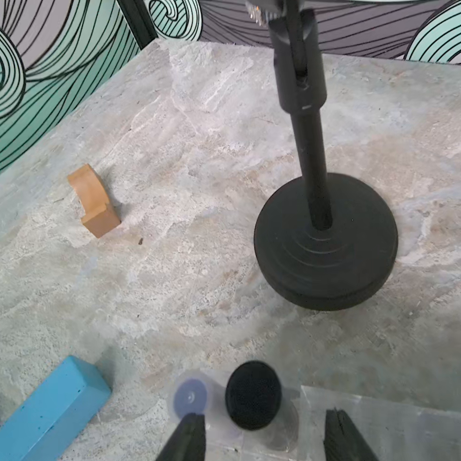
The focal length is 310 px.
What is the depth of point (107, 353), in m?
0.22
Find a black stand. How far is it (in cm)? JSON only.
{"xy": [325, 238], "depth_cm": 21.9}
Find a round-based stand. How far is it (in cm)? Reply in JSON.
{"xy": [328, 268], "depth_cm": 20.9}
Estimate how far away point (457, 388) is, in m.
0.17
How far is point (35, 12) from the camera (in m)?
0.40
